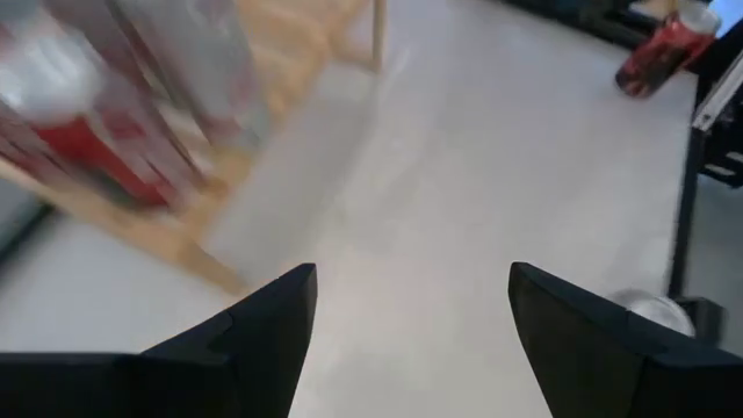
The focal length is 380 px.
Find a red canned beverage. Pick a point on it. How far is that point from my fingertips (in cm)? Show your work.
Where the fingertips would meet: pixel (409, 278), depth ≈ 11.0 cm
Red canned beverage: pixel (682, 38), depth ≈ 47.7 cm
Ahead = object depth − fingertip depth = 47.7 − 11.0 = 36.7 cm
Right of the fingertips ≈ 38.4 cm
Down from the fingertips ≈ -24.3 cm
Distance = √(ahead² + right² + down²) = √(36.7² + 38.4² + (-24.3)²) = 58.4 cm
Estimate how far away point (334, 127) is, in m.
0.525
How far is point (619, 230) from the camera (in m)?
0.492
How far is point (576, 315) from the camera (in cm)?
7.4
